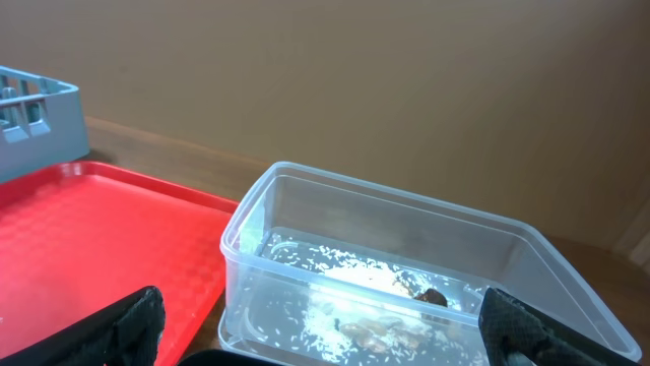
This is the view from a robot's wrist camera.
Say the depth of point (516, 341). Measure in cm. Around 8 centimetres
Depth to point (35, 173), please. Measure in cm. Around 42 centimetres
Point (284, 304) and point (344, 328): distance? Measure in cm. Around 8 centimetres
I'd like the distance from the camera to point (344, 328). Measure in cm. Around 31 centimetres
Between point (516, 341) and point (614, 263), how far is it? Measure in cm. Around 66 centimetres
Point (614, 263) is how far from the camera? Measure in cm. Around 55 centimetres
